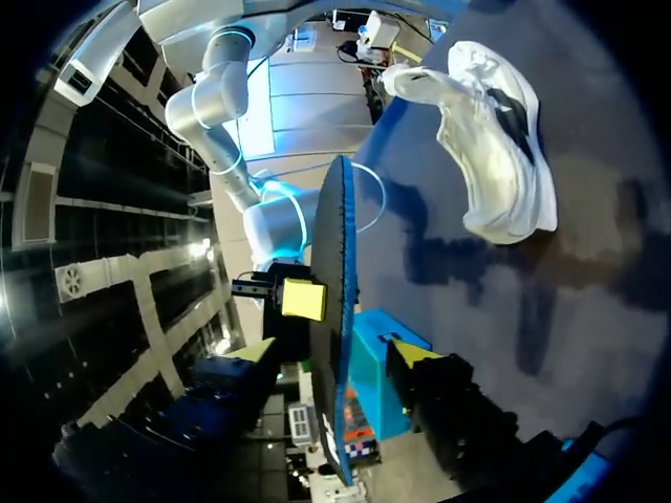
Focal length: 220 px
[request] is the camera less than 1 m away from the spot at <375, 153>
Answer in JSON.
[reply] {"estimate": true}
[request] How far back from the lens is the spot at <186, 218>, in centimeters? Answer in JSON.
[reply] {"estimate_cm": 513.3}
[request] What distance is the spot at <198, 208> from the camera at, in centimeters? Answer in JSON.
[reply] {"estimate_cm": 566.4}
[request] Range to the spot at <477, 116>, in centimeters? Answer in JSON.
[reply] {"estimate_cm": 14.1}
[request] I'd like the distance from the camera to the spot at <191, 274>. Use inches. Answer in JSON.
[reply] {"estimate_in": 210.1}
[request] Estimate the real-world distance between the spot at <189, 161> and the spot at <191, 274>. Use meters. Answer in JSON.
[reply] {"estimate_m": 3.285}
